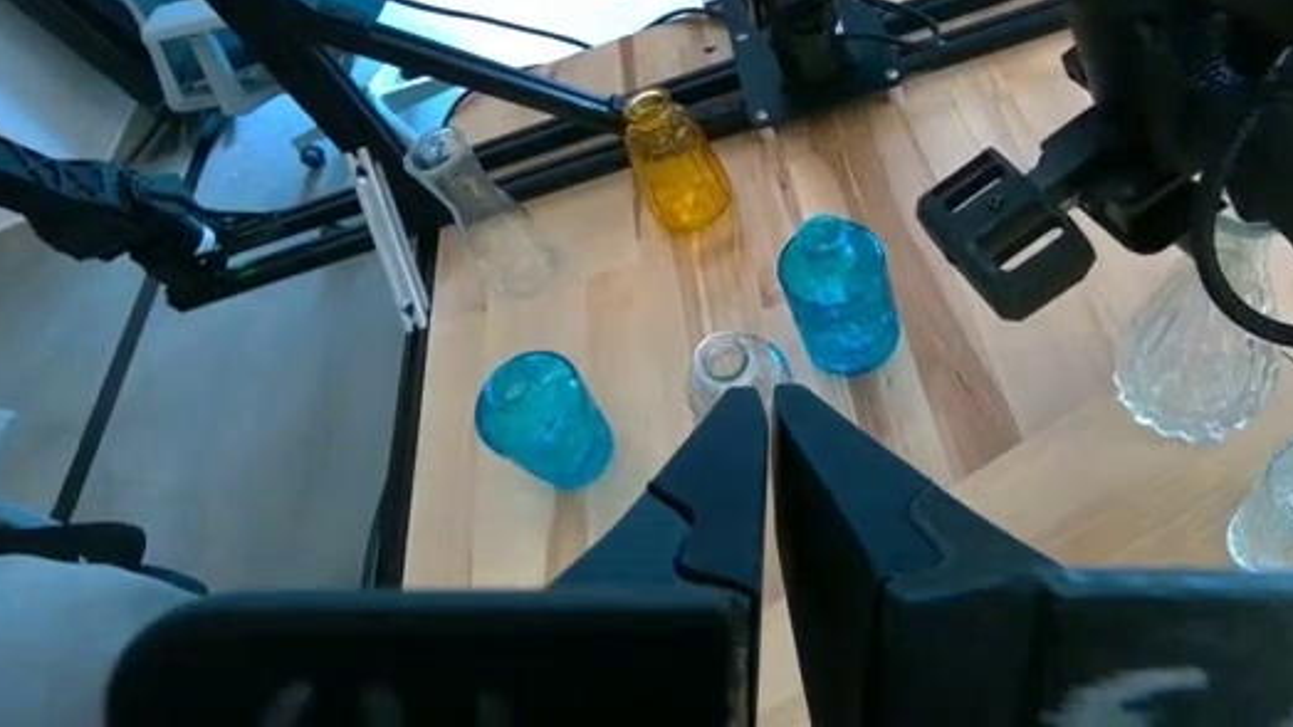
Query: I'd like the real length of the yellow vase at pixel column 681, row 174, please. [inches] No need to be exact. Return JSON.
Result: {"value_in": 4}
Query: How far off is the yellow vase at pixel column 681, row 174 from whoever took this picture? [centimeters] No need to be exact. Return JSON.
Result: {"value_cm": 59}
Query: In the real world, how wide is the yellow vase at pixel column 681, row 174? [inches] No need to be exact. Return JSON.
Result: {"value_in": 2}
